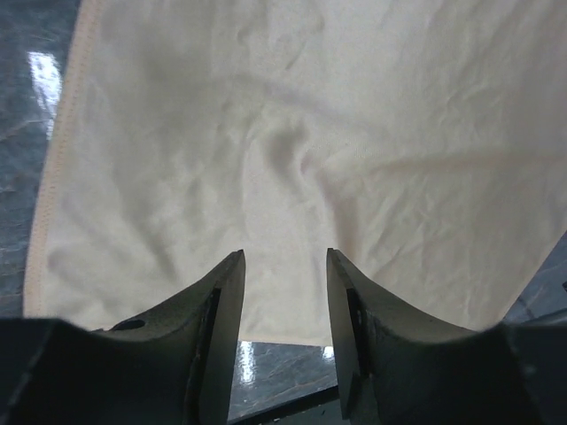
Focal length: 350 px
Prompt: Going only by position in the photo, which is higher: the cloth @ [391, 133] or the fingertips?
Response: the cloth @ [391, 133]

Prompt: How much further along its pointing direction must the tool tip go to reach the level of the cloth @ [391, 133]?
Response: 11.9 cm

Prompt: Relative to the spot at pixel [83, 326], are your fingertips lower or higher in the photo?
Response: higher

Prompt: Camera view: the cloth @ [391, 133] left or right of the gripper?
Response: right

